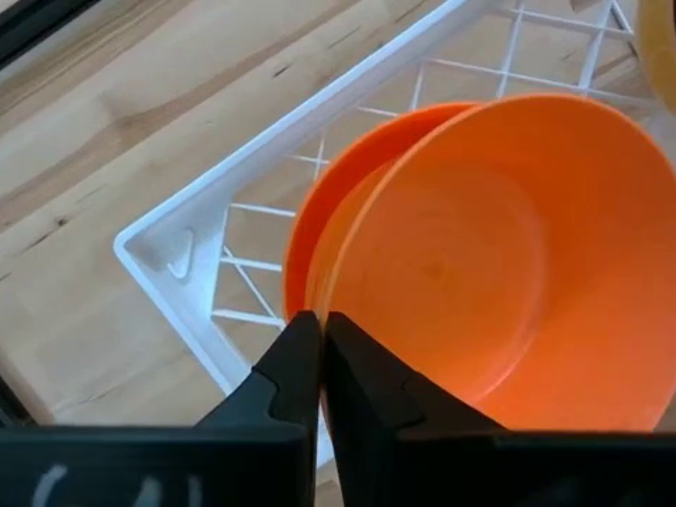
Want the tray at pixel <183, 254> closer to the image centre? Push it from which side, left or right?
left
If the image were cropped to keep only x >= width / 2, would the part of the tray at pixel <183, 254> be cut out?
yes
